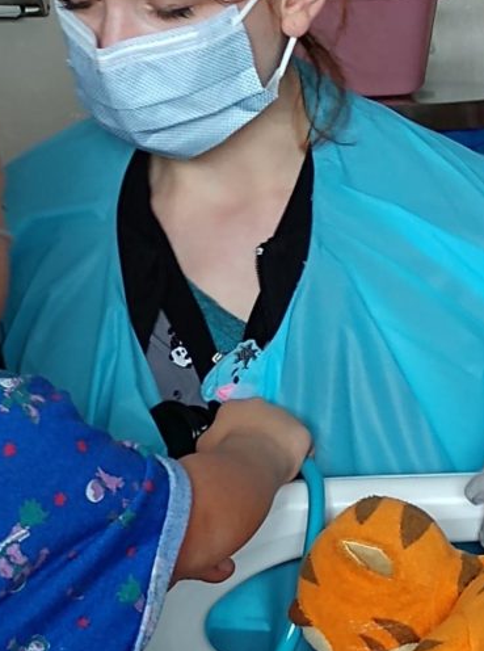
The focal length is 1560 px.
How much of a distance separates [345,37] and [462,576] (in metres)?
1.38

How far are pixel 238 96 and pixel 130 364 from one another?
0.88 feet

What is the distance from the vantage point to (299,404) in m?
1.39

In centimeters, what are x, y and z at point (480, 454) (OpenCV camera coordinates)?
(21, 11, 139)

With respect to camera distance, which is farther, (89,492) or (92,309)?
(92,309)

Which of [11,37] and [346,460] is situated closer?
[346,460]

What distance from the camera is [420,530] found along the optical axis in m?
1.11

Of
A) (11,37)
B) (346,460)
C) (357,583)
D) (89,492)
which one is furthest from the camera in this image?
(11,37)

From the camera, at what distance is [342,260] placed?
4.76 ft

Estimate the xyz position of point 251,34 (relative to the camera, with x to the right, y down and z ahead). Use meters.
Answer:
(0.01, -0.27, 1.44)

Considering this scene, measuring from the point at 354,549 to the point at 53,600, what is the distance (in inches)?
10.6

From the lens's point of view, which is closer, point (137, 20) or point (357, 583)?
point (357, 583)

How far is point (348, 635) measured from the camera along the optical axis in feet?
3.69

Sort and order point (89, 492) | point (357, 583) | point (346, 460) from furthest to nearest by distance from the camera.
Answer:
1. point (346, 460)
2. point (357, 583)
3. point (89, 492)

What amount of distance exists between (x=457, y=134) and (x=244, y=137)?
36.6 inches

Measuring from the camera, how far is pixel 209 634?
1.30 metres

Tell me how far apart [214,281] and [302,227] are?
10cm

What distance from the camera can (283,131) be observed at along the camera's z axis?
1544 mm

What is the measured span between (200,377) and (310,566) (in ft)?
1.02

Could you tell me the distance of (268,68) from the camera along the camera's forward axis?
1479mm

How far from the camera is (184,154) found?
1508 millimetres

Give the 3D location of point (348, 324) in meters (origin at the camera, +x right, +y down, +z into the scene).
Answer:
(0.10, 0.00, 1.43)

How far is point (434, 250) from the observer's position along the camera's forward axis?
4.83 ft
